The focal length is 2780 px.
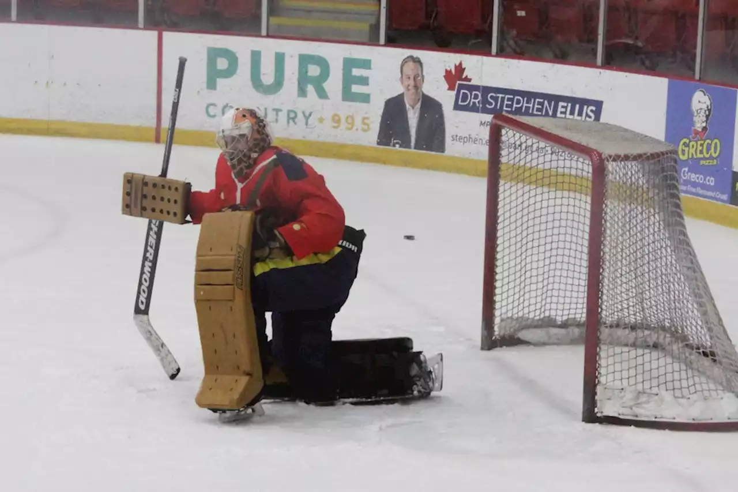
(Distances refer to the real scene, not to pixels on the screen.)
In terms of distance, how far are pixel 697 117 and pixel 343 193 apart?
103 inches

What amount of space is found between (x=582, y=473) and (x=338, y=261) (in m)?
1.17

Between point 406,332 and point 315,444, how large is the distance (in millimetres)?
3125

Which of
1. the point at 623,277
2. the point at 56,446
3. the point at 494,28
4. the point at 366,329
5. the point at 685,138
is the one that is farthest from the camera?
the point at 494,28

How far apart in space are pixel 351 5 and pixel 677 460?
13633 millimetres

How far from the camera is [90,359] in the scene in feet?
32.9

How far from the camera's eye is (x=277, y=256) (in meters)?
8.27

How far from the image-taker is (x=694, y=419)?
8.57 metres

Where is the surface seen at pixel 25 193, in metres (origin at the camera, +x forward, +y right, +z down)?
(17.47, -2.16, -0.33)

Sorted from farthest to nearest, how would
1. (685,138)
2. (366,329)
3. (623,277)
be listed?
1. (685,138)
2. (366,329)
3. (623,277)

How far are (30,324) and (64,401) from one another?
7.13 feet

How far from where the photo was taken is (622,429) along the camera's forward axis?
335 inches

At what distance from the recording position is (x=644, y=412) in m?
8.68

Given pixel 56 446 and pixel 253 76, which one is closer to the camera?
pixel 56 446

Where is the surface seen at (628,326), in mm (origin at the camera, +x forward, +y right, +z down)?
(9789, 914, 284)

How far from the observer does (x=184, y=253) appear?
14.2 meters

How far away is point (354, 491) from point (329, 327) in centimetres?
153

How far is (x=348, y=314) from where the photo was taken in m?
11.8

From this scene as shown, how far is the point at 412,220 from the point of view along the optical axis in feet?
53.9

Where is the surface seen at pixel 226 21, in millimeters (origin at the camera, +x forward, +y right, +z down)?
(21906, -1119, -1771)

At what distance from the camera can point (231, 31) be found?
2180 centimetres
